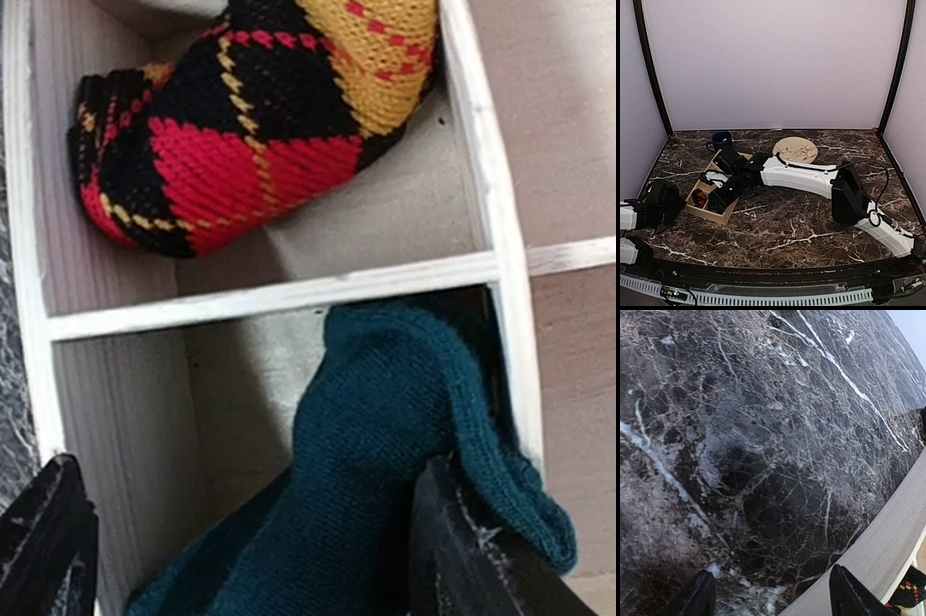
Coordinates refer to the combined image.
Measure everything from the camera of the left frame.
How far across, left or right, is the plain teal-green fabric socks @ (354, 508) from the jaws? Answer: right by 1.4 centimetres
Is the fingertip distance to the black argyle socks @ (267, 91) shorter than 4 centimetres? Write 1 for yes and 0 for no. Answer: 0
